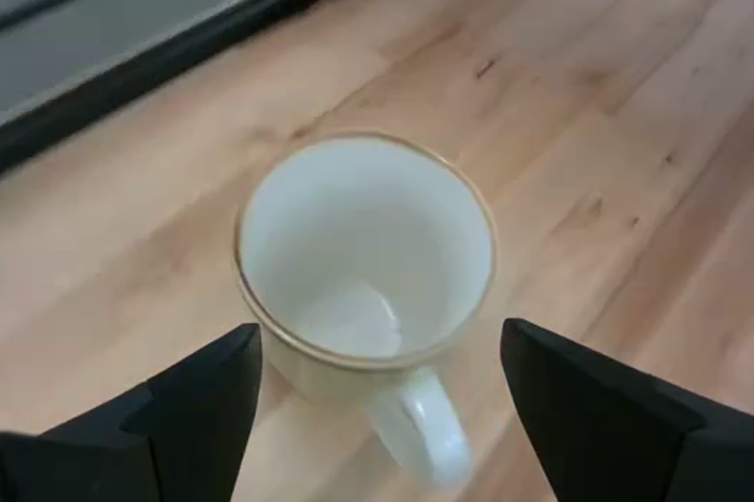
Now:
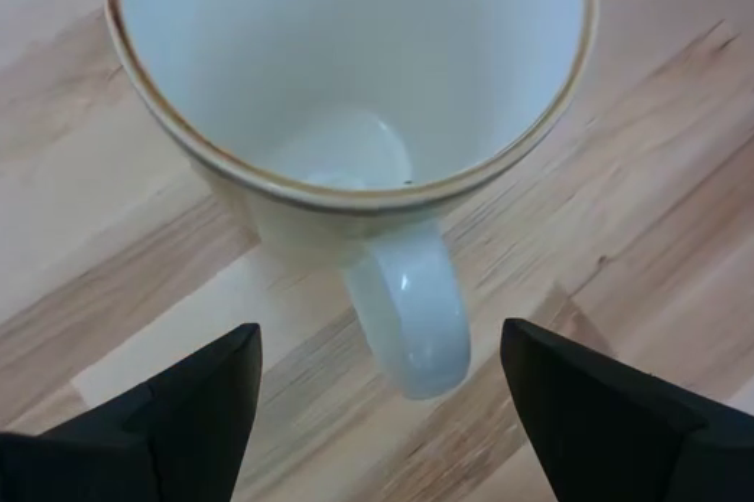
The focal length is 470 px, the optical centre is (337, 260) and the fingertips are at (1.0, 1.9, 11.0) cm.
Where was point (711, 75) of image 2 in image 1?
[594, 224]
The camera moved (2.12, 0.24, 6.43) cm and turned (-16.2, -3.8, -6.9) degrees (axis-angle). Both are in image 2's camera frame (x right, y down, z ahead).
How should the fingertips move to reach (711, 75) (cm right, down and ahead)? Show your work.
In image 1: (594, 224)
Lens distortion: small
With the camera's turn undone = (594, 224) rotated by (16.2, 3.8, 6.9) degrees = (663, 117)
Parallax in x = 663 - 711 = -48 px
Pixels from centre = 663 - 337 = 326 px
Depth = (focal length * move right - pixels from centre * move ahead) / parallax = (470 * 2.12 - 326 * 6.43) / (-48) = (996.4 - 2096.18) / (-48) = -1099.78 / (-48) = 22.9 cm
Right of the camera ~ 18.5 cm
Down from the camera ~ -9.1 cm
From the fingertips = (right, down, depth) - fingertips = (18.5, -9.1, 22.9) - (1.0, 1.9, 11.0) = (17.5, -11.0, 11.9) cm
Between the fingers? no
